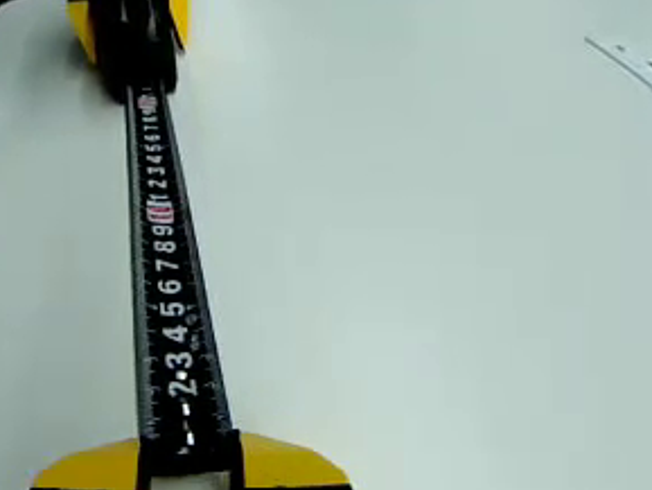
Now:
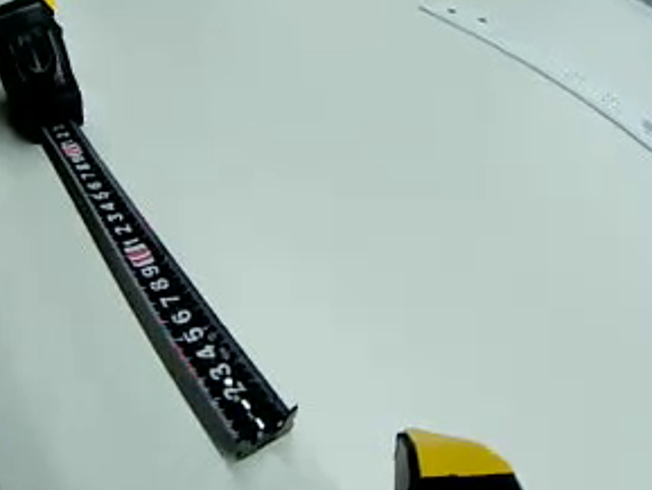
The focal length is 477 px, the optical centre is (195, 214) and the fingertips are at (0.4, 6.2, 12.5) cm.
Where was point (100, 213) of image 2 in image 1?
[141, 162]
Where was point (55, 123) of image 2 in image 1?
[144, 81]
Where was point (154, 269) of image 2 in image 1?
[167, 230]
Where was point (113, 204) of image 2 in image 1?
[161, 158]
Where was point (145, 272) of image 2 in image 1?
[157, 229]
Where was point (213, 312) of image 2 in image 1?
[205, 293]
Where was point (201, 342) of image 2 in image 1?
[176, 320]
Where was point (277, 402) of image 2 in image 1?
[224, 420]
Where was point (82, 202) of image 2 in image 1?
[132, 151]
